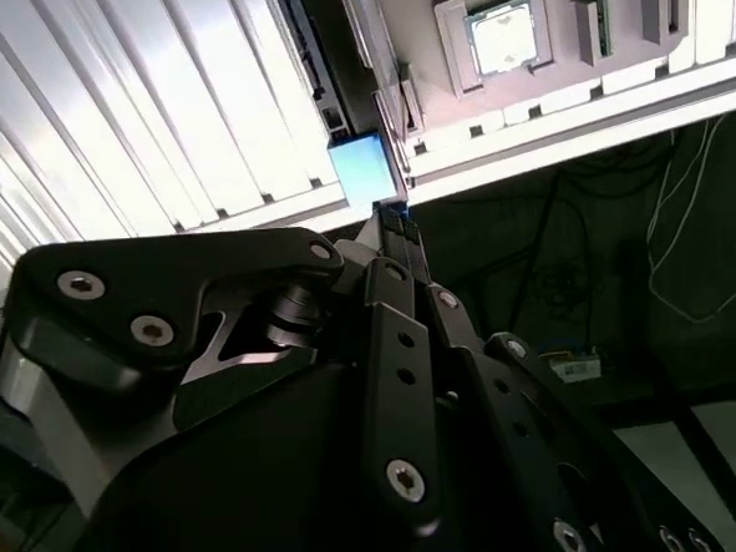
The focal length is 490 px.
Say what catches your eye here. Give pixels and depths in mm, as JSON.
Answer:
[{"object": "ribbed metal worktop", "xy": [148, 104], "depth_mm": 335}]

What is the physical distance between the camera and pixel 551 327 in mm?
1486

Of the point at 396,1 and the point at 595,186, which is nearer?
the point at 396,1

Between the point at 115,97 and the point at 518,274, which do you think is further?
the point at 518,274

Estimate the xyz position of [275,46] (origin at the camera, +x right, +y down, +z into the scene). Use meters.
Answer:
(-0.059, -0.147, 0.312)

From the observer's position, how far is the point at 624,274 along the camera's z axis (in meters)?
1.388

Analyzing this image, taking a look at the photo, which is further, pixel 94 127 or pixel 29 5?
pixel 94 127

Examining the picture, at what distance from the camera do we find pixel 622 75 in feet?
1.031

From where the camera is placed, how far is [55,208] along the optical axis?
38.3cm

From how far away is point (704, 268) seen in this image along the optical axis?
1380mm

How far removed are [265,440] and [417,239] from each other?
3.83 inches

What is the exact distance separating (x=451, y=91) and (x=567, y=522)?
290 mm

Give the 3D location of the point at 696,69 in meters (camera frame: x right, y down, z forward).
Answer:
(0.208, -0.131, 0.312)

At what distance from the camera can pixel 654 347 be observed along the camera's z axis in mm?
1527

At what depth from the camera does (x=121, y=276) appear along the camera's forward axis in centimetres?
7.7

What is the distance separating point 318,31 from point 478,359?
4.94 inches

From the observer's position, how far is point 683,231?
4.310 feet

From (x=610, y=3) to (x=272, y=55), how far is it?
20.4 centimetres
